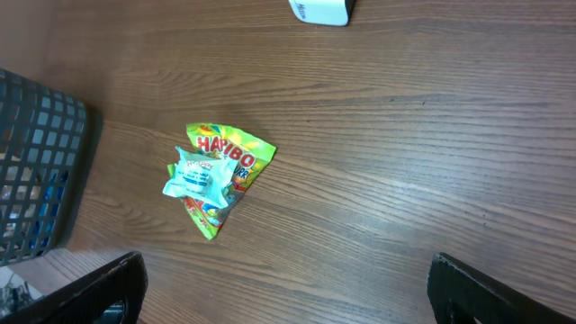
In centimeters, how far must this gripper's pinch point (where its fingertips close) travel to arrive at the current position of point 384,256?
31.7

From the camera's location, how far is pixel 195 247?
500mm

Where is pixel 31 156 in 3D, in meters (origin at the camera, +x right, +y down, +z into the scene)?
(-0.454, -0.008, 0.518)

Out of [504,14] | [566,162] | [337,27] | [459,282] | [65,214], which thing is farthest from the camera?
[65,214]

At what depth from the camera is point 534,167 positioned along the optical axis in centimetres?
31.9

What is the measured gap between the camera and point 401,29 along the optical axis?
403 millimetres

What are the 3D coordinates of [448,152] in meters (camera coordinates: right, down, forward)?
(0.201, -0.010, 0.357)

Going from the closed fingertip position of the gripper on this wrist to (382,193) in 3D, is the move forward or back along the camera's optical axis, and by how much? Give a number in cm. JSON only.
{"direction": "forward", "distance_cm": 28.8}

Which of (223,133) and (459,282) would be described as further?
(223,133)

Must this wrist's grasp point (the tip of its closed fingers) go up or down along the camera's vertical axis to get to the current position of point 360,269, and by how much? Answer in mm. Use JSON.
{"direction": "down", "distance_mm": 108}

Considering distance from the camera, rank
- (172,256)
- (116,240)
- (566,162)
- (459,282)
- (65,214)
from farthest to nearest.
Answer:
1. (65,214)
2. (116,240)
3. (172,256)
4. (566,162)
5. (459,282)

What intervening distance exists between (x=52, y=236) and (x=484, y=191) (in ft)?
2.60

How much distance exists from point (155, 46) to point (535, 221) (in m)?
0.70

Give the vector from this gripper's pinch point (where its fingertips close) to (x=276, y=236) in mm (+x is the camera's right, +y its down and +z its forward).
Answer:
(-13, 79, 344)

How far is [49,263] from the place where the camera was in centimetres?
67.3

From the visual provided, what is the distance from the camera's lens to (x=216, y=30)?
0.55 m

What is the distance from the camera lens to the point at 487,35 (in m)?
0.36

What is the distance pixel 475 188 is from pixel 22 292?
98.5 centimetres

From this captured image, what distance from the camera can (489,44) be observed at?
35.5cm

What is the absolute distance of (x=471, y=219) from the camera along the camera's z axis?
0.34 meters

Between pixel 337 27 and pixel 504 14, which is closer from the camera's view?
pixel 504 14

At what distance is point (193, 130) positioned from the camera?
1.494 feet

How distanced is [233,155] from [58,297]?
1.255 ft

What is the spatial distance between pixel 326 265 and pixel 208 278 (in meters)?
0.21

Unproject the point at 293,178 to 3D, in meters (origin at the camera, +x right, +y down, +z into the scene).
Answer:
(0.013, 0.027, 0.440)

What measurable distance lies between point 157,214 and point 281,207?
261 millimetres

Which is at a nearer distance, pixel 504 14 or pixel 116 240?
pixel 504 14
